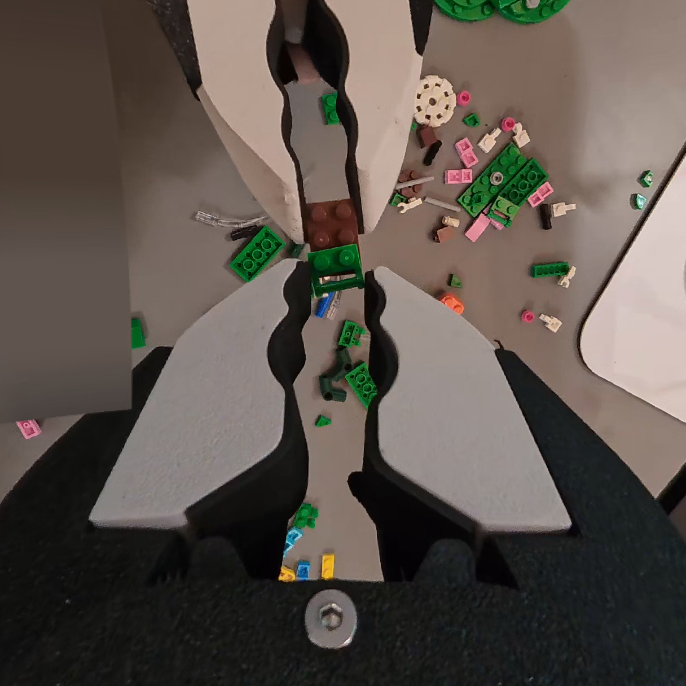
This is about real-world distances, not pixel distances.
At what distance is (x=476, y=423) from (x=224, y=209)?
0.726ft

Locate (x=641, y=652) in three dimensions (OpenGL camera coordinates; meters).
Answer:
(0.033, -0.034, -0.054)

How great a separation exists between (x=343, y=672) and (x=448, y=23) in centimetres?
30.3

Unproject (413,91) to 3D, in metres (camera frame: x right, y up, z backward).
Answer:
(0.022, 0.079, -0.134)

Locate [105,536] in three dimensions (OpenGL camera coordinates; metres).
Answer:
(-0.032, -0.025, -0.063)

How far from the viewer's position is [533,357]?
1.036ft

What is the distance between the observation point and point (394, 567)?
33.4 cm

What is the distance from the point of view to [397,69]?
0.429ft

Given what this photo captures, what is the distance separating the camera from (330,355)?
11.51 inches

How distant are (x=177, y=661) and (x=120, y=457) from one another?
0.033 m

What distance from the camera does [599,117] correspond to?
277 millimetres

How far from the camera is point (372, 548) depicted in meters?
0.335

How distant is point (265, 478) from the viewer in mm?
70

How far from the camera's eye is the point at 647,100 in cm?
27.9

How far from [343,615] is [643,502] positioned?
0.153 feet

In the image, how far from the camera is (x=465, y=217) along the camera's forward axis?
11.09 inches
